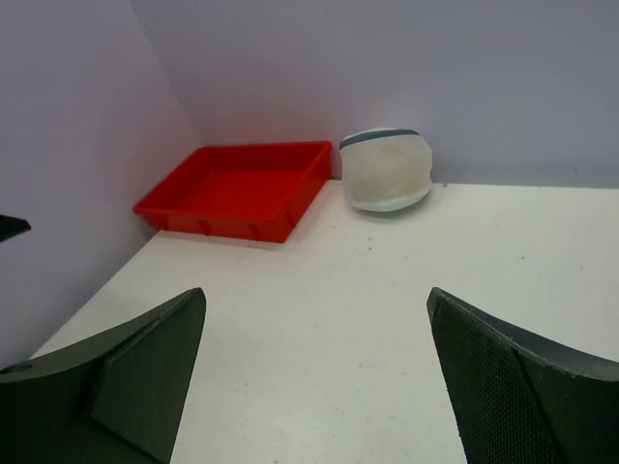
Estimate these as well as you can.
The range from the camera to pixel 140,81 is 92 centimeters.
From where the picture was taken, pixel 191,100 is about 101 centimeters away.
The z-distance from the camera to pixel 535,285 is 53 centimeters.
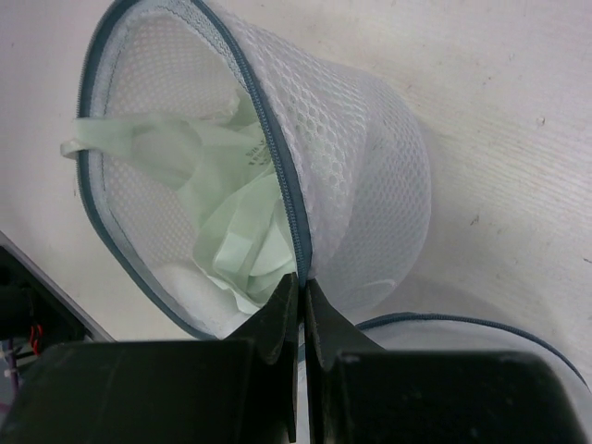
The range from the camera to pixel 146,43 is 17 centimeters.
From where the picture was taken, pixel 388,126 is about 17 centimeters away.
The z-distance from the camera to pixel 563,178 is 20 centimeters.
